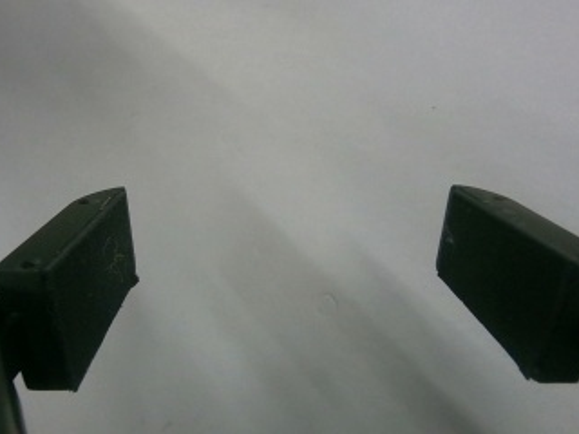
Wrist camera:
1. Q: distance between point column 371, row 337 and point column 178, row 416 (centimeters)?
6.4 centimeters
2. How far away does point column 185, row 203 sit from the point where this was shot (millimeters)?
154 millimeters
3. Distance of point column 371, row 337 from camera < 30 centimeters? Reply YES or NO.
YES
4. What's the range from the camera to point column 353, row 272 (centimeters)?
13.4 centimeters
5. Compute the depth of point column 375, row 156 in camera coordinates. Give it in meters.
0.154 meters
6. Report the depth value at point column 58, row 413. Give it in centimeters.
12.1 centimeters
